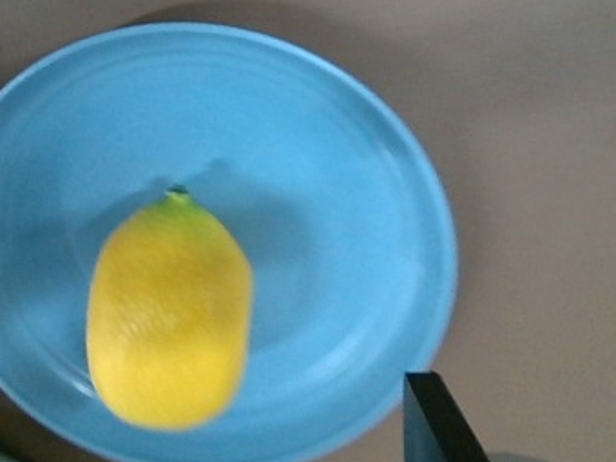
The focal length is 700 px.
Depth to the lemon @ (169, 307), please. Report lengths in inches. 9.0in.
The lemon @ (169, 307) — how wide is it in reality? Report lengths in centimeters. 5.6cm.
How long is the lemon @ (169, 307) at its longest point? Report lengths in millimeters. 83mm.
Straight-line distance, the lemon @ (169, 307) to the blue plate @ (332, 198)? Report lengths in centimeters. 7.9cm.
